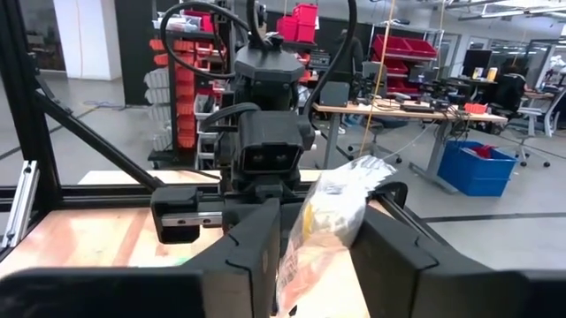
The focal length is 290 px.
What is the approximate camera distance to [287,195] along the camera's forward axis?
244 mm

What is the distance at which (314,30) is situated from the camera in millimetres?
2039

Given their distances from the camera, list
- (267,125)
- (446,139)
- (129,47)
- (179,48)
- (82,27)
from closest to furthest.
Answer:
(267,125)
(179,48)
(446,139)
(129,47)
(82,27)

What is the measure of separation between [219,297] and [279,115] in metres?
0.20

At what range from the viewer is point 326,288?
44.1cm

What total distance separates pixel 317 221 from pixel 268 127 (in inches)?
5.54

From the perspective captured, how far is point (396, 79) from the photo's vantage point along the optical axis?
4.52 meters

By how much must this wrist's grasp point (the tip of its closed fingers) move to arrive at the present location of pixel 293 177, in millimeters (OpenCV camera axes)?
(-3, -3, 138)

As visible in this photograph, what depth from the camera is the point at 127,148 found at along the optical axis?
281.8cm

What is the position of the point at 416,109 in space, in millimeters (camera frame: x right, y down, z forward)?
(1141, -445, 2461)

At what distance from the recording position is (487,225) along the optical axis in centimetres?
224.2

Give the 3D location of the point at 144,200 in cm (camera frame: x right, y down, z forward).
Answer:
(-29.2, 8.3, 59.5)

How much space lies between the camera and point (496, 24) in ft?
15.26

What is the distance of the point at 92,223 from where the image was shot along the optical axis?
534 millimetres

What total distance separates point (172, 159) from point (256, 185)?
2549mm

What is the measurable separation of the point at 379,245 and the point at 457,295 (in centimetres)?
2.8

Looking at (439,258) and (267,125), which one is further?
(267,125)

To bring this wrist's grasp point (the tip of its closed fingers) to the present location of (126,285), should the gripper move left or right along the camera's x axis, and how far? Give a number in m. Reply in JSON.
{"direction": "left", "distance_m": 0.030}

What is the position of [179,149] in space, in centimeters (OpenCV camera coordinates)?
(-95.8, -9.9, 261.7)

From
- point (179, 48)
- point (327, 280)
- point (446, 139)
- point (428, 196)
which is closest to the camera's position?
point (327, 280)

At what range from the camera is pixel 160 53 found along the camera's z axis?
2469 mm

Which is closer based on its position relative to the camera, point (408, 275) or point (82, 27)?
point (408, 275)

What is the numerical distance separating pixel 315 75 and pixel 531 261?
1974 millimetres

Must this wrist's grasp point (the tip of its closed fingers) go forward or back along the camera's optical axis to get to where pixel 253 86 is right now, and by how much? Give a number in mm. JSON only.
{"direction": "forward", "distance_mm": 142}

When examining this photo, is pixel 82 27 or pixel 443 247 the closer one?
pixel 443 247

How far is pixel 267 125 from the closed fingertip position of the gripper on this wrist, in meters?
0.12

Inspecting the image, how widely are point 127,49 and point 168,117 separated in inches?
64.69
